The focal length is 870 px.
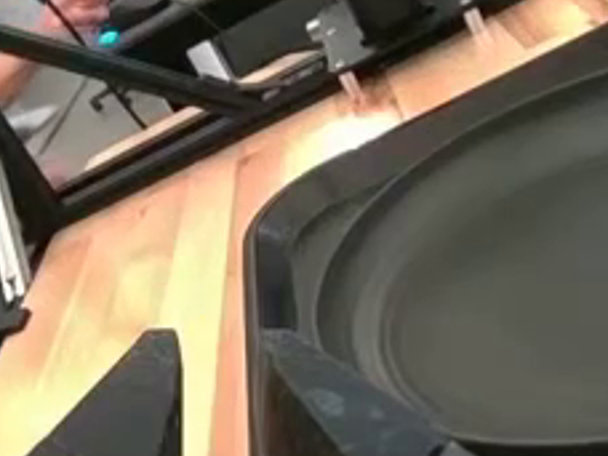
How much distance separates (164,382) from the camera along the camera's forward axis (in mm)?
85

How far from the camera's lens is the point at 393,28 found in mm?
731

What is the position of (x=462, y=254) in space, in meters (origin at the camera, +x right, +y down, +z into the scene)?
(0.073, 0.012, 0.431)

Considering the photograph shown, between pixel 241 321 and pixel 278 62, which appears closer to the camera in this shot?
pixel 241 321

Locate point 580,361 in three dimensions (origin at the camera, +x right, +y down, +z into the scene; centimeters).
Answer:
(9.9, 4.9, 34.4)

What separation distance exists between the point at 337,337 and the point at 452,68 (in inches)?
13.19

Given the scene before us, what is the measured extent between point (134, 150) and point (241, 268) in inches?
12.02

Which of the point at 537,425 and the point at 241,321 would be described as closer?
the point at 537,425

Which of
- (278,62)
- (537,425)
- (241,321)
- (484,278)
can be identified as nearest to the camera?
(537,425)

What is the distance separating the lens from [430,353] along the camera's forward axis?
0.38 metres

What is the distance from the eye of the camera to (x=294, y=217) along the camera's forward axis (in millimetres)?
550

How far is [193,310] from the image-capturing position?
1.756 feet

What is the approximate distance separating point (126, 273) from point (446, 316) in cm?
30.5

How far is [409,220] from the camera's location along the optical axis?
45.3 cm

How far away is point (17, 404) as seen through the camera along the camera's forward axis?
0.54 metres

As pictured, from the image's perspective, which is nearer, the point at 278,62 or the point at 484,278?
the point at 484,278

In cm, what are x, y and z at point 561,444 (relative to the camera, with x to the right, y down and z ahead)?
(7.7, 6.6, 28.4)

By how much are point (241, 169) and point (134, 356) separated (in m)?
0.62

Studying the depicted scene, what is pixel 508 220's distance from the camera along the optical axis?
44.0cm

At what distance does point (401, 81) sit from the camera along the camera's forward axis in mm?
692

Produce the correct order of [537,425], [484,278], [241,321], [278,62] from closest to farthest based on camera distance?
1. [537,425]
2. [484,278]
3. [241,321]
4. [278,62]

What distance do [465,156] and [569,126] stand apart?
51 millimetres

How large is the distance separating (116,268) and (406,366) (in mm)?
331
